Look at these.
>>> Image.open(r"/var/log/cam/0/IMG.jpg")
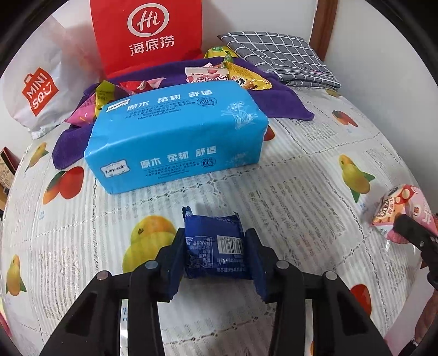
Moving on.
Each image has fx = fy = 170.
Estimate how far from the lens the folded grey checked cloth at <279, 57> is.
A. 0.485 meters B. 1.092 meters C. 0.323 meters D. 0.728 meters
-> C
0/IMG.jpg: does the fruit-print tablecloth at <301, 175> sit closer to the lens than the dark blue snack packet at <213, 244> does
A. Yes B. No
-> B
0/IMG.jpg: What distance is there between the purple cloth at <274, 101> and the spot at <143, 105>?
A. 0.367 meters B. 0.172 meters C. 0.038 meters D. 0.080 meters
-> B
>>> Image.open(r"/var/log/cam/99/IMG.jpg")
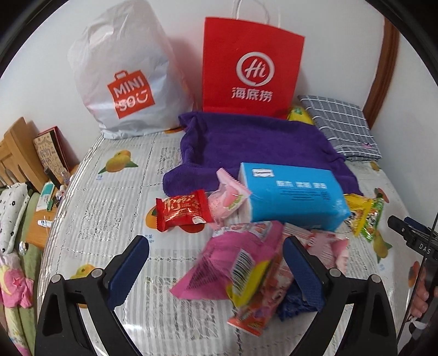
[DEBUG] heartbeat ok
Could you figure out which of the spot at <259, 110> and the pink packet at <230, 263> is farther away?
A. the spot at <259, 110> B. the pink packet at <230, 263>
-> A
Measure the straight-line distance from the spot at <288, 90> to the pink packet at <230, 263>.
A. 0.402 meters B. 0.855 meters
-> A
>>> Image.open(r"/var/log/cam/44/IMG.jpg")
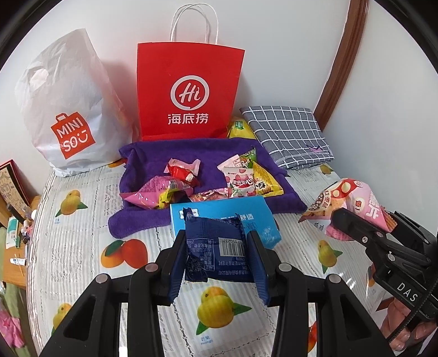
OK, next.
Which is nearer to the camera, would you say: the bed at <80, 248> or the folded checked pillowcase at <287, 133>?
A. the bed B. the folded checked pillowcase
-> A
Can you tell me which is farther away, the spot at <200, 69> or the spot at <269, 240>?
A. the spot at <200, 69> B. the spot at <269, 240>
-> A
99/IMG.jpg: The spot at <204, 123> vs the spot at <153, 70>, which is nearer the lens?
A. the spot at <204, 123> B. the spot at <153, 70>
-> B
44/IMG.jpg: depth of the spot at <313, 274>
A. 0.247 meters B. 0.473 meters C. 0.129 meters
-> A
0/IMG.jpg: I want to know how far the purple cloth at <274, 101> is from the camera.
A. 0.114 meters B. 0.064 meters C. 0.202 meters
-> C
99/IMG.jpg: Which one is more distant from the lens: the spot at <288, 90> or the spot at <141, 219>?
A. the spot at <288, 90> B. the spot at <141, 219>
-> A
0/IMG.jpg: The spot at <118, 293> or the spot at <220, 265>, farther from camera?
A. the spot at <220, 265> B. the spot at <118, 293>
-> A
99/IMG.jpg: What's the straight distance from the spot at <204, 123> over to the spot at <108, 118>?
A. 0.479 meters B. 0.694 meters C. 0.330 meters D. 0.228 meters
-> D
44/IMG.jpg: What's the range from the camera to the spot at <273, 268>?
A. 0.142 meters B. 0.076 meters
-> B
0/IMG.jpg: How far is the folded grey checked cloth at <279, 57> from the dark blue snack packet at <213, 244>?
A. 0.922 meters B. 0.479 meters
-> B
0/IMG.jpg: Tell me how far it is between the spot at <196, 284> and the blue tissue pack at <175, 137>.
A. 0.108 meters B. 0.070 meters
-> A
